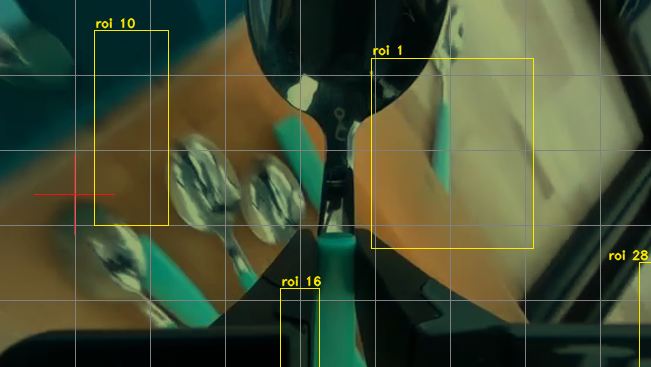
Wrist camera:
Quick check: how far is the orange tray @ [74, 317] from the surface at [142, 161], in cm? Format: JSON {"estimate_cm": 9.1}
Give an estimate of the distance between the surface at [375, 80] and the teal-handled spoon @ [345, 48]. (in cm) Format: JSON {"estimate_cm": 1.1}
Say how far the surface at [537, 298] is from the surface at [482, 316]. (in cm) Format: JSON {"estimate_cm": 32.8}
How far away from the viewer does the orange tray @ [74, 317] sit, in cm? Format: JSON {"estimate_cm": 19.7}
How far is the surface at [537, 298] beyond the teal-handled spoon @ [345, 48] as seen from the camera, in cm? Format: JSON {"estimate_cm": 24.0}
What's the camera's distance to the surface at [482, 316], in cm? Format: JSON {"estimate_cm": 6.4}
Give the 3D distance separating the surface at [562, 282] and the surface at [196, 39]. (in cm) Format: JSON {"estimate_cm": 35.7}
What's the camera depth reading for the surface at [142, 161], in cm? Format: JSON {"estimate_cm": 21.1}
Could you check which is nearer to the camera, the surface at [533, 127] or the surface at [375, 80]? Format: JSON {"estimate": "surface at [375, 80]"}
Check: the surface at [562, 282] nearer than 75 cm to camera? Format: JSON {"estimate": true}
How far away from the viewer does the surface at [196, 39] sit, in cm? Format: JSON {"estimate_cm": 22.1}
